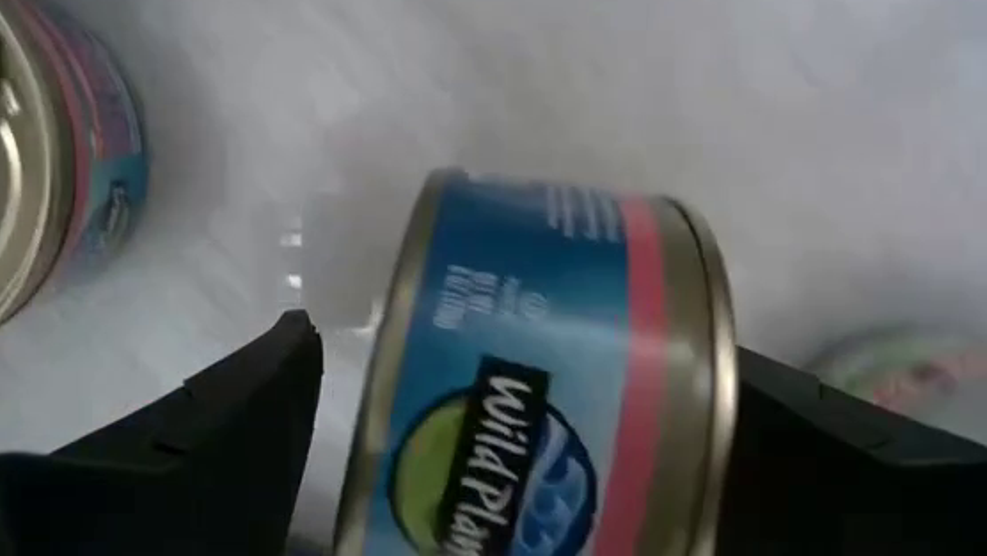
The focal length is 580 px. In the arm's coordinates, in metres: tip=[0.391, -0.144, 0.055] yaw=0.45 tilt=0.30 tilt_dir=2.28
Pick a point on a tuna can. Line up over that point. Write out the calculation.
Tuna can: pixel (547, 423)
Going straight down, the gripper lands at: (477, 341)
Gap right in the picture: about 0.009 m
Gap up in the picture: about -0.001 m
Picture right, in the arm's axes = (cos(yaw), sin(yaw)) = (cos(0.45), sin(0.45)) = (0.900, 0.435)
Picture up, in the arm's axes = (-sin(yaw), cos(yaw)) = (-0.435, 0.900)
Move = gap right * picture right + gap up * picture up = 0.009 * (0.900, 0.435) + (-0.001) * (-0.435, 0.900) = (0.009, 0.003) m
Goal = tip + move = (0.391, -0.144) + (0.009, 0.003) = (0.400, -0.141) m
Length of the move = sqrt(0.009^2 + 0.003^2) = 0.009 m
Already lined up (within 0.02 m)? 0.009 < 0.02, so yes
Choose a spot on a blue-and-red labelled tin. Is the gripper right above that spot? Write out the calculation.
Blue-and-red labelled tin: pixel (89, 86)
Going straight down, the gripper lands at: (477, 341)
Gap right in the picture: about -0.079 m
Gap up in the picture: about 0.050 m
Picture right, in the arm's axes = (cos(yaw), sin(yaw)) = (cos(0.45), sin(0.45)) = (0.900, 0.435)
Picture up, in the arm's axes = (-sin(yaw), cos(yaw)) = (-0.435, 0.900)
Move = gap right * picture right + gap up * picture up = -0.079 * (0.900, 0.435) + 0.050 * (-0.435, 0.900) = (-0.093, 0.011) m
Goal = tip + move = (0.391, -0.144) + (-0.093, 0.011) = (0.298, -0.133) m
Length of the move = sqrt((-0.093)^2 + 0.011^2) = 0.094 m
Lined up (within 0.02 m)? 0.094 >= 0.02, so no
